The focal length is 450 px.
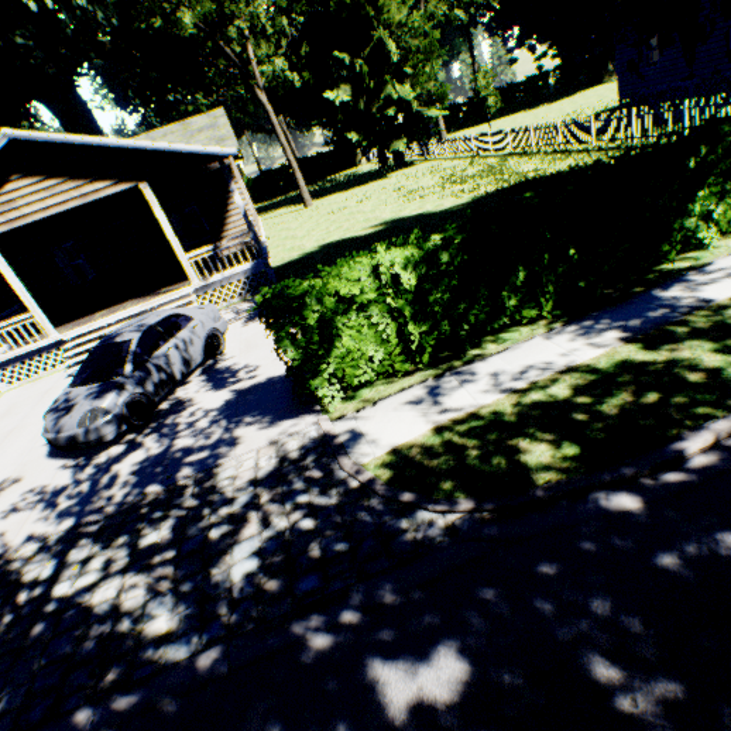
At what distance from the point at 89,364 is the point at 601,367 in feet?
33.4

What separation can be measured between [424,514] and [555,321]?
4671 millimetres

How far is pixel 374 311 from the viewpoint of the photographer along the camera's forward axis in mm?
7259

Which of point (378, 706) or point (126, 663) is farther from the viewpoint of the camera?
point (126, 663)

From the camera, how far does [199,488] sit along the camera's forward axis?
6.96 meters

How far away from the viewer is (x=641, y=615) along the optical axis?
134 inches

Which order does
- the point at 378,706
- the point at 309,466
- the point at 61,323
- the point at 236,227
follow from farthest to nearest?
the point at 236,227 → the point at 61,323 → the point at 309,466 → the point at 378,706

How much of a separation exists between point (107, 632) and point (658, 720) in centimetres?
530

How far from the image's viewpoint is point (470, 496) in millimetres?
4927

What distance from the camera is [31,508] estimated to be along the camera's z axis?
819 cm

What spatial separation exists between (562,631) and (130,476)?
7.28m

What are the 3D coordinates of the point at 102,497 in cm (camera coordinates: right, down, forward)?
(-441, 223, 773)

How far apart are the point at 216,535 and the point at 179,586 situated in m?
0.71

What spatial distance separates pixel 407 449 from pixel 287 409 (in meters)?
3.04

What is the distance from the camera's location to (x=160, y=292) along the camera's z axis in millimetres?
17437

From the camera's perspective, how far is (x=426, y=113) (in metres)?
35.7

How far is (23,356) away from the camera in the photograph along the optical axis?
15.9 meters

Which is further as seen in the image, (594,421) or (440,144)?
(440,144)

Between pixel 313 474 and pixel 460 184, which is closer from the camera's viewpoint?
pixel 313 474

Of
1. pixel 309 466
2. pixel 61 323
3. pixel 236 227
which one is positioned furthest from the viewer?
pixel 236 227

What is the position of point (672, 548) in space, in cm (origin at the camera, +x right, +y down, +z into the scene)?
(268, 159, 377)

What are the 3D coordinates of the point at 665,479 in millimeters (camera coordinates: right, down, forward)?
(3049, 1156, 4420)

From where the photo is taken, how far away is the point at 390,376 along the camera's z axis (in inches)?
320
